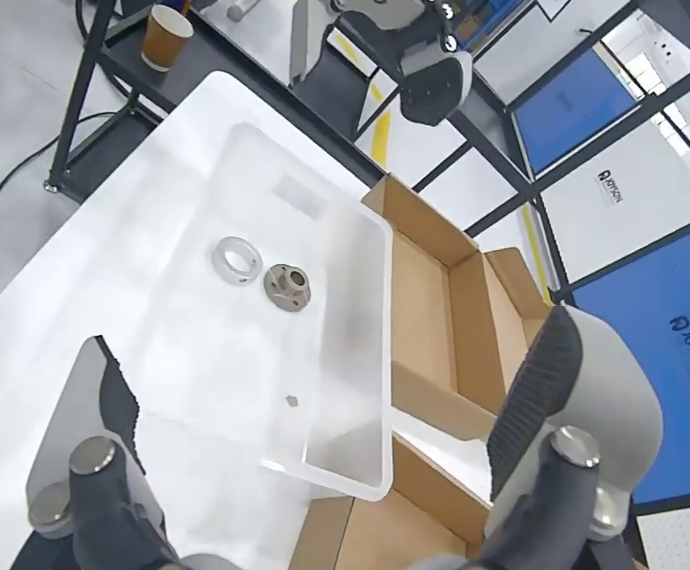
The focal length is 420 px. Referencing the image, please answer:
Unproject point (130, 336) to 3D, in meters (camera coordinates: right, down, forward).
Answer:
(-0.162, 0.042, 0.313)

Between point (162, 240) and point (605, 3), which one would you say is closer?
point (162, 240)

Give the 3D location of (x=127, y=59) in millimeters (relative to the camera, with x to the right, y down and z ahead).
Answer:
(-409, -417, 770)

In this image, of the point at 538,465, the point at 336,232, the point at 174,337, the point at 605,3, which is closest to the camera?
the point at 538,465

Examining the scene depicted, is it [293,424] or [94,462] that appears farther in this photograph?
[293,424]

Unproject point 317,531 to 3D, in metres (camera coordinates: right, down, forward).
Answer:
(-0.021, 0.186, 0.307)

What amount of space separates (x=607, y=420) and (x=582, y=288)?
285.7 cm

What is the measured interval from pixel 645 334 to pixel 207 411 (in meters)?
2.449

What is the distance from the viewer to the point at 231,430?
0.325 m

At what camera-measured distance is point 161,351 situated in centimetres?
32.2

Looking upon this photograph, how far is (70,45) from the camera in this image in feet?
4.408

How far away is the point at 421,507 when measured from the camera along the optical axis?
1.320ft

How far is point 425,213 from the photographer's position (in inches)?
26.21

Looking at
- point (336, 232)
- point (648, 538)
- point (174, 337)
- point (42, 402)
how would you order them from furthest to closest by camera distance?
1. point (648, 538)
2. point (336, 232)
3. point (174, 337)
4. point (42, 402)

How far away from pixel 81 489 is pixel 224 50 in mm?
1070

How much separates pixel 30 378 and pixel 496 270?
0.659 m

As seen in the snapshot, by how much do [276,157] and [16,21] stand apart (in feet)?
4.841

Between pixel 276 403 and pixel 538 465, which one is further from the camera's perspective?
pixel 276 403

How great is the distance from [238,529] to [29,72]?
4.909ft

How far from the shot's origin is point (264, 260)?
0.432m

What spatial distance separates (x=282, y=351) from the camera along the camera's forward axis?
0.392 metres

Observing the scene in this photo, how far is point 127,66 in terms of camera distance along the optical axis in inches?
29.98

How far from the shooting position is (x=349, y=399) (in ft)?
1.120
